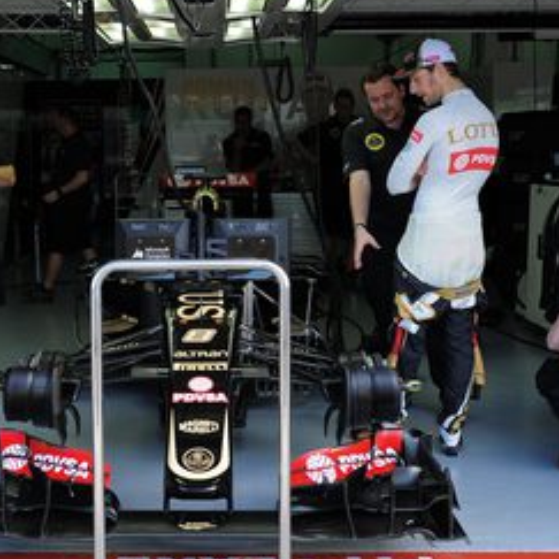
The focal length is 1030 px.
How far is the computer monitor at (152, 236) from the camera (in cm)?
543.0
